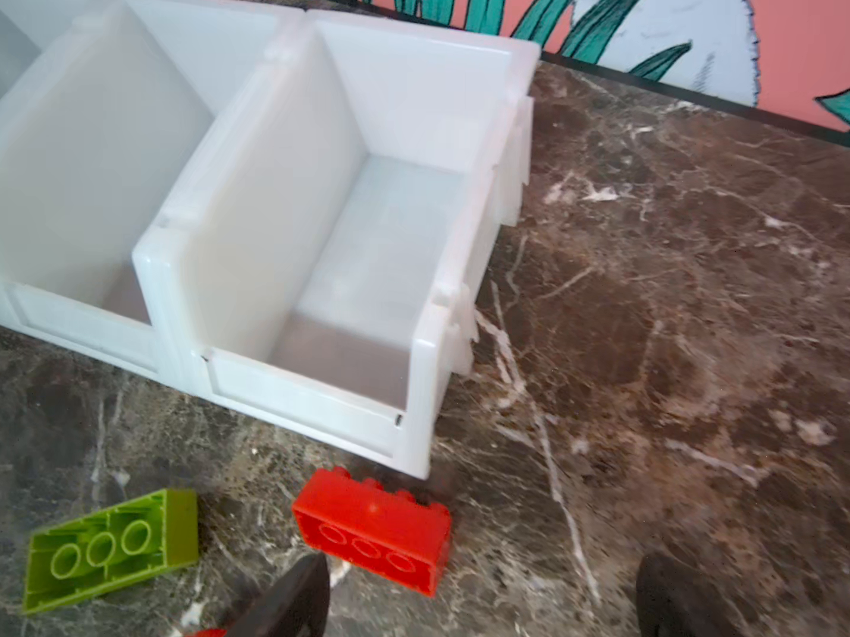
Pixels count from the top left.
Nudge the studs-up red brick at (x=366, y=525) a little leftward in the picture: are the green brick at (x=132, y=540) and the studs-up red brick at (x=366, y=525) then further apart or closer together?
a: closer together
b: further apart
a: closer together
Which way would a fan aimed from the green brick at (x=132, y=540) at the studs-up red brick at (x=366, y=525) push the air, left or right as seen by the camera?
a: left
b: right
b: right
